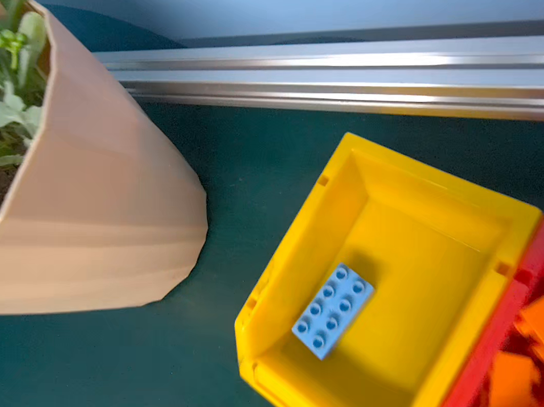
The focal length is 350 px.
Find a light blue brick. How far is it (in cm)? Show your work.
Position in the image: (342, 296)
Edges: (306, 346), (358, 275)
Size in pixels = √((358 − 306)² + (346 − 275)²) = 88 px
Real size ≈ 6.1 cm
Depth = focal length × real size ÷ size in pixels = 350 × 6.1 ÷ 88 = 24.3 cm
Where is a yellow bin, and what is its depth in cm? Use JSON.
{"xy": [432, 236], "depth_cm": 25.9}
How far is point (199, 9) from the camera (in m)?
0.295
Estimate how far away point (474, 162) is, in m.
0.264
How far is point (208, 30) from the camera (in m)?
0.314
